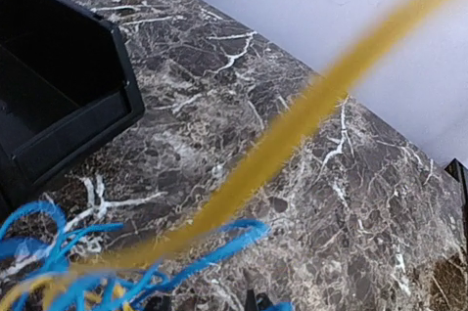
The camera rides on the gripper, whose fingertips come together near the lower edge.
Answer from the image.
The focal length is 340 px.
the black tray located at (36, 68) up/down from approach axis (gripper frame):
up by 3 centimeters
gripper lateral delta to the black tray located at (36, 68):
left by 14 centimeters
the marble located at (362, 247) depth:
25 centimeters
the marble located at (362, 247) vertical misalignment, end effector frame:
down by 11 centimeters
